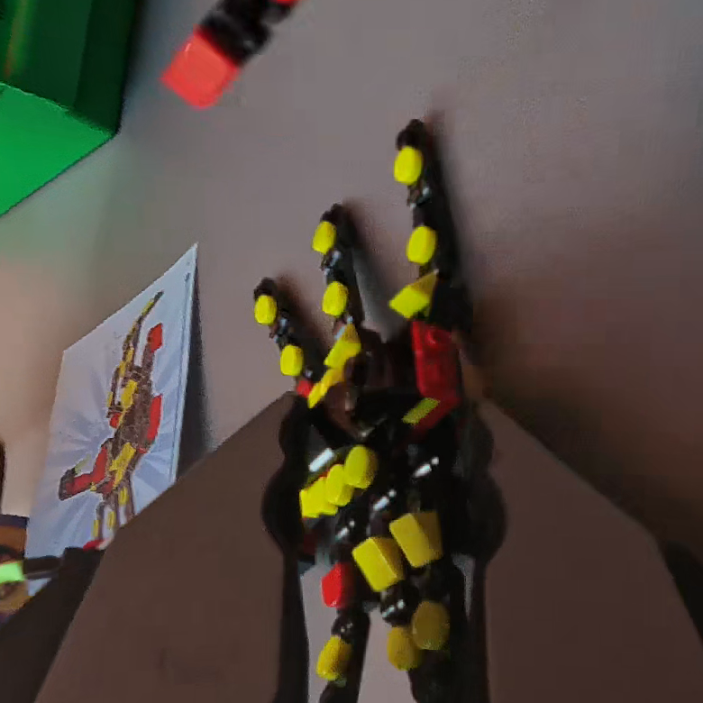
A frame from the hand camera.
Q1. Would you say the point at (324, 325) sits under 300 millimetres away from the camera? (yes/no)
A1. yes

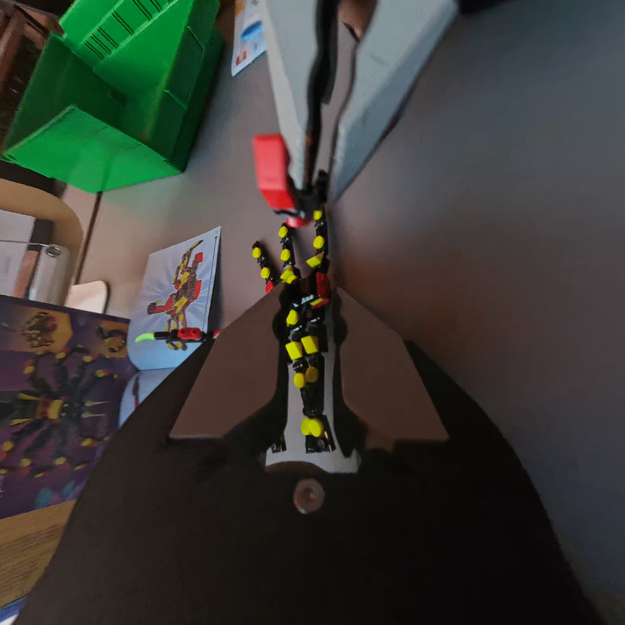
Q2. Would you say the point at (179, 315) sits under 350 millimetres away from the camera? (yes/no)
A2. yes

